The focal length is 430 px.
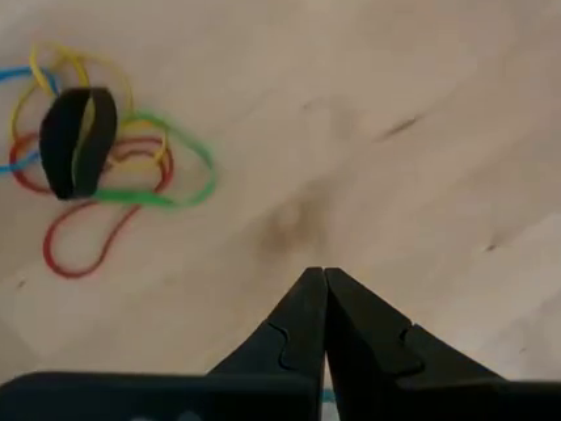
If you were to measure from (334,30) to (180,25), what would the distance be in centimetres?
7.6

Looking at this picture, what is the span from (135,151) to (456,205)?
17.4 cm

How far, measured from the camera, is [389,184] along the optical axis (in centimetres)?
23.0

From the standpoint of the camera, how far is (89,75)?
0.655 feet

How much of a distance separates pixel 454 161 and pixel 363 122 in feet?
0.184

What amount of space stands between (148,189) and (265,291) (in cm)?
8.1

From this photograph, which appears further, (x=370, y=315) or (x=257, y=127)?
(x=257, y=127)

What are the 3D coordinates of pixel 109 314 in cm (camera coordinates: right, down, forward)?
(-8.9, 5.4, 21.8)

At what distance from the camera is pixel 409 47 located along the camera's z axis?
220mm

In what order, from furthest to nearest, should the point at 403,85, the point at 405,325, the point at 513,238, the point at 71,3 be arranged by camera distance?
the point at 513,238, the point at 403,85, the point at 71,3, the point at 405,325

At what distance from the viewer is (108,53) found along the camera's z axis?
7.86 inches

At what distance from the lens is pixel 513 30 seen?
22.7 cm

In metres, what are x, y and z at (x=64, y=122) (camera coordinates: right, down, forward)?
(-0.093, -0.038, 0.181)

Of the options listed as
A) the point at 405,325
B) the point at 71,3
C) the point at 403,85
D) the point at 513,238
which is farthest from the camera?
the point at 513,238

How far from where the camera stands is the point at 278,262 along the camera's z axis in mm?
227

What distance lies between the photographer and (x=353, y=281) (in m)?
0.096

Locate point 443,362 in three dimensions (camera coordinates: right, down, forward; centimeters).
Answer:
(2.3, 2.2, 6.1)

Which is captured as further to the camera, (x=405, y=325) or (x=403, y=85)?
(x=403, y=85)

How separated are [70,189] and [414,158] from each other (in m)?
0.172

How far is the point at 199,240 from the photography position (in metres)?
0.219

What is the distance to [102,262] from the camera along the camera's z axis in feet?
0.700

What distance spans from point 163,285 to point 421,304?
144mm

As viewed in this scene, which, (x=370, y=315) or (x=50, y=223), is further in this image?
(x=50, y=223)
